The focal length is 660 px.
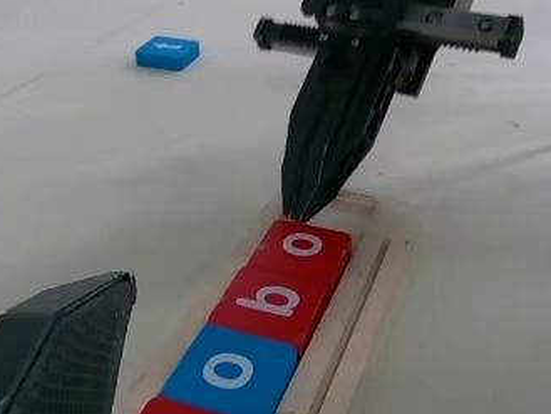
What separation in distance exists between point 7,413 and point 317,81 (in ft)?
0.65

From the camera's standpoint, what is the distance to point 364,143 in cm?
25.0

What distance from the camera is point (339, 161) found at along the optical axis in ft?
0.79

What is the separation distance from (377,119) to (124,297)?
0.573 feet

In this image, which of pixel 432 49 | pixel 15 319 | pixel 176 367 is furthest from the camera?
pixel 432 49

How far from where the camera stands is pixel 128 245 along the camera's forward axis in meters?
0.26

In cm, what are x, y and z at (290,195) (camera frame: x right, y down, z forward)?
(0.6, -0.4, 24.7)

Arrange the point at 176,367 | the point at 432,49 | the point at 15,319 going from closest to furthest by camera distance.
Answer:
the point at 15,319
the point at 176,367
the point at 432,49

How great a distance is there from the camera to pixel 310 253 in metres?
0.24

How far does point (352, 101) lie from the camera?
9.49 inches

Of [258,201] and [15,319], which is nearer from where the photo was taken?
[15,319]

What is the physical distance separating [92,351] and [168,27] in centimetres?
43.4

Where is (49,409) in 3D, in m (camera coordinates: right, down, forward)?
(-0.024, 0.021, 0.070)

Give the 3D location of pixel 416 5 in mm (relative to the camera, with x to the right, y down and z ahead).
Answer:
(50, -72, 240)

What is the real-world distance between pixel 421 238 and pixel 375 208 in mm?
24

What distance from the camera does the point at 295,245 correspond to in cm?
24.2

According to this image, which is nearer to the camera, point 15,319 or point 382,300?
point 15,319

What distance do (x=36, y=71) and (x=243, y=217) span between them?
21.3 centimetres

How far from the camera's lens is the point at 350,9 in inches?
9.33

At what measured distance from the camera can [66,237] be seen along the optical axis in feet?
0.88

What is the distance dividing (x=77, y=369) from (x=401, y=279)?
18.3 centimetres

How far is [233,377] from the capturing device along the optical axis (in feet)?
0.62
